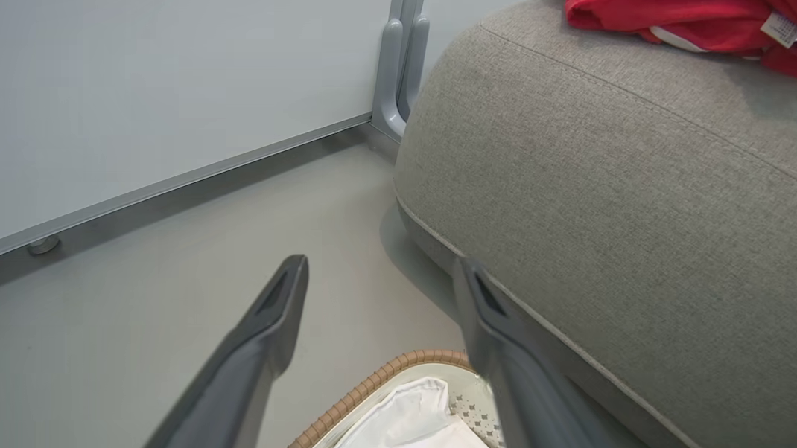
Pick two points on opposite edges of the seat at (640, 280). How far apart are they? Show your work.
Physical size: about 33.3 cm
Endpoints: (601, 404), (713, 55)
Size in pixels = sqrt((713 - 601)^2 + (404 - 55)^2) = 367 px
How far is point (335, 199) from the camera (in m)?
0.614
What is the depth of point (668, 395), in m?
0.301
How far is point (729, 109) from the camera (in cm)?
24.4
